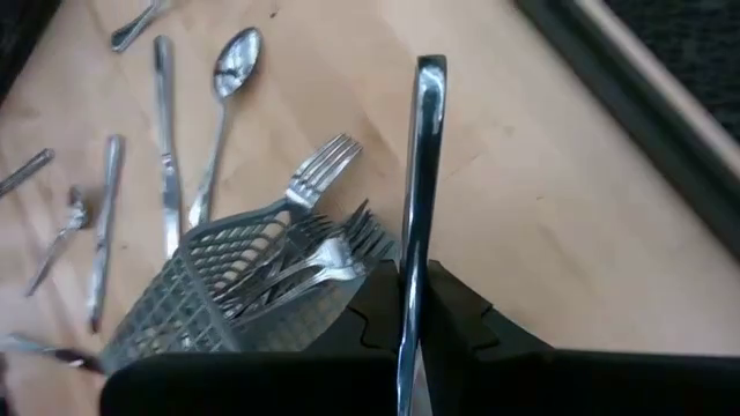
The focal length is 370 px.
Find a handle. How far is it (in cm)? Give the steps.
Position in the image: (113, 150)
Edge pixels: (92, 332), (116, 136)
Span in the image = sqrt((116 - 92)^2 + (332 - 136)^2) = 197 px
Actual span ≈ 21.5 cm
Depth = focal length * actual span / span in the image = 370 * 21.5 / 197 = 40.4 cm
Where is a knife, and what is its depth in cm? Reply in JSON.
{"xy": [163, 44], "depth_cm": 34.9}
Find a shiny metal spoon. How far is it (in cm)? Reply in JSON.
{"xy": [237, 58], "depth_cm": 30.8}
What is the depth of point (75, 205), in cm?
39.5
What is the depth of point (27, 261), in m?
0.461
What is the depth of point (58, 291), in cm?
43.4
